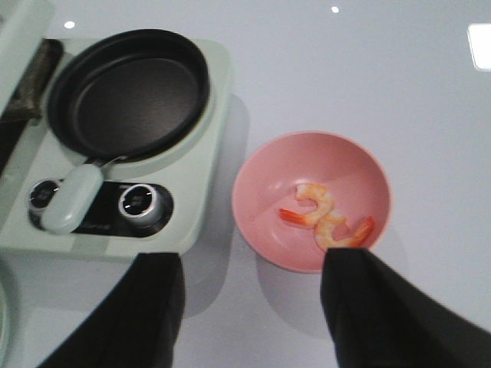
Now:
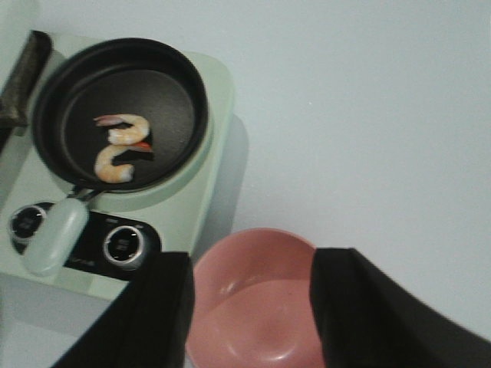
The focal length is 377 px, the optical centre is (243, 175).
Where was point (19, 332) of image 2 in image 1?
[38, 312]
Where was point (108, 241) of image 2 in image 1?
[123, 200]
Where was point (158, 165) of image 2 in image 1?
[166, 135]
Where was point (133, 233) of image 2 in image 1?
[146, 191]
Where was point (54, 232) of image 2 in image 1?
[70, 190]
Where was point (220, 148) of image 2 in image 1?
[224, 117]
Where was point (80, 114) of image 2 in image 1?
[91, 102]
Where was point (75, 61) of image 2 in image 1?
[86, 55]
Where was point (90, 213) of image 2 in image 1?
[104, 179]
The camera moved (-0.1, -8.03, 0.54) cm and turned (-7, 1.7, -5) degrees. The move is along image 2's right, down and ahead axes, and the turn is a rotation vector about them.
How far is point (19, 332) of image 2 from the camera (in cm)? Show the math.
Same point in image 1: (38, 312)
Lens distortion: small
Corrected for the turn = (38, 312) rotated by (7, -1.7, 5) degrees = (21, 245)
Shift in y = 245 - 332 = -87 px
Pixels from centre = 245 - 175 = 70 px
Depth = (focal length · move down - pixels from centre · move ahead) / shift = (377 · (-8.03) - 70 · 0.54) / (-87) = (-3027.31 - 37.8) / (-87) = -3065.11 / (-87) = 35.2 cm
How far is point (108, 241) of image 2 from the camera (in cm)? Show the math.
Same point in image 1: (123, 200)
Lens distortion: small
Corrected for the turn = (123, 200) rotated by (7, -1.7, 5) degrees = (111, 143)
Shift in y = 143 - 241 = -98 px
Pixels from centre = 143 - 175 = -32 px
Depth = (focal length · move down - pixels from centre · move ahead) / shift = (377 · (-8.03) - (-32) · 0.54) / (-98) = (-3027.31 - (-17.28)) / (-98) = -3010.03 / (-98) = 30.7 cm
